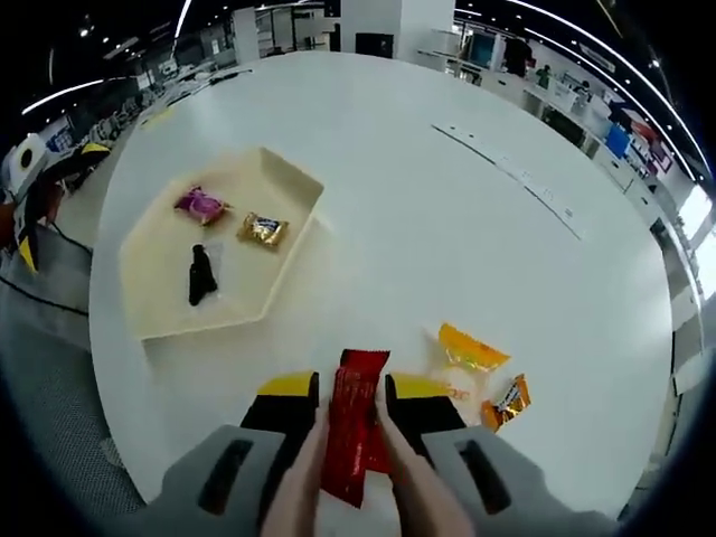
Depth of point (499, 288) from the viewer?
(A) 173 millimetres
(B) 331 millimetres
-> A
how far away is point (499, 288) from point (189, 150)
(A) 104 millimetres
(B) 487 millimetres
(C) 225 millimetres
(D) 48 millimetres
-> B
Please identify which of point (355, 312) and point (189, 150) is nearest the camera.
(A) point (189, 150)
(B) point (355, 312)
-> B
